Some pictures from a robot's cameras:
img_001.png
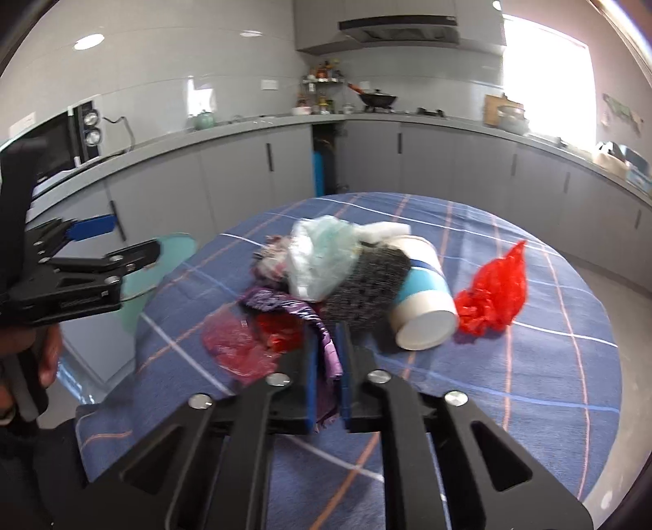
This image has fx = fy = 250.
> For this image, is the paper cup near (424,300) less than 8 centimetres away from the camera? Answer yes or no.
No
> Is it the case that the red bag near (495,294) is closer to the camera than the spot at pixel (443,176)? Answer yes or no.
Yes
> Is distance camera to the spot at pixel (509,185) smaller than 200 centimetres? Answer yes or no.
Yes
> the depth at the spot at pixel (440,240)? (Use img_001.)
Approx. 34.1 centimetres
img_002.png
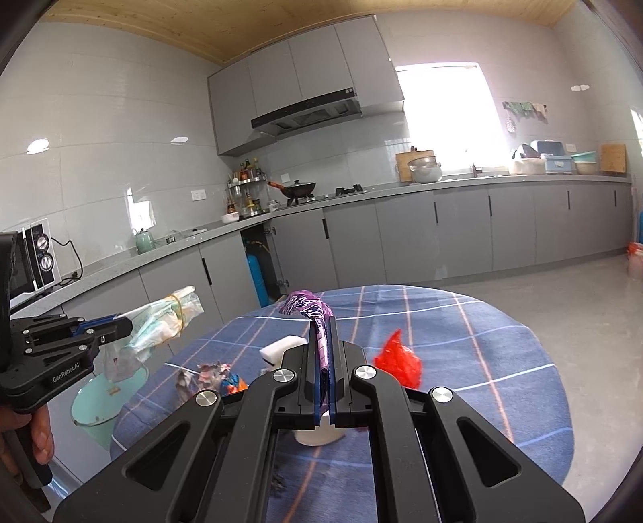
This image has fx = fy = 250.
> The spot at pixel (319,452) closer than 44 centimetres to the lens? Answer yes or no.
Yes
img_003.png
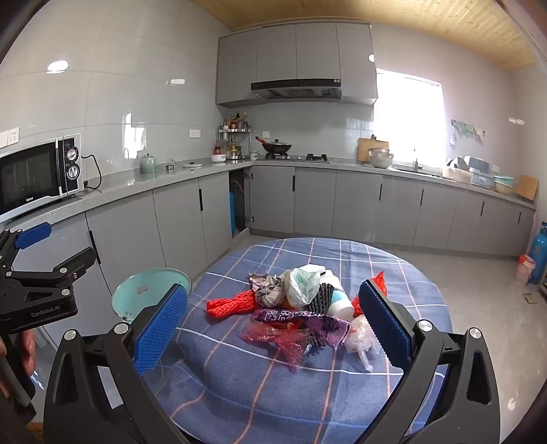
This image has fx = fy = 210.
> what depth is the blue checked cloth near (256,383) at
Approx. 22.8 centimetres
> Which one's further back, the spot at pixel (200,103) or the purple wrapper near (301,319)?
The spot at pixel (200,103)
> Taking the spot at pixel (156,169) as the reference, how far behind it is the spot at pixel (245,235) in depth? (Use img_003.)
Approx. 70.4 centimetres
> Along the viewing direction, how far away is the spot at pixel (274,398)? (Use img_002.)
Approx. 6.8 centimetres
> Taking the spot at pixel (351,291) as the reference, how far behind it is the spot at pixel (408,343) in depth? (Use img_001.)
Approx. 2.4 centimetres
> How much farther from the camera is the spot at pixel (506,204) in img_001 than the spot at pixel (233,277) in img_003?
83.2 centimetres
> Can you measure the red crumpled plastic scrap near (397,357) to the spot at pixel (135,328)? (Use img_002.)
Approx. 24.0 centimetres
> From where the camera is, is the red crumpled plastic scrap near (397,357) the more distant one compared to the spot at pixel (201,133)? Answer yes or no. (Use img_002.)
No
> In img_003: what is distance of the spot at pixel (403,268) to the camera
Approx. 49.4 centimetres
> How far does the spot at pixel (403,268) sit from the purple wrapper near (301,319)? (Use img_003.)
Approx. 37.5 centimetres
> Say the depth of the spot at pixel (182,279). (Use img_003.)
Approx. 51.3 centimetres
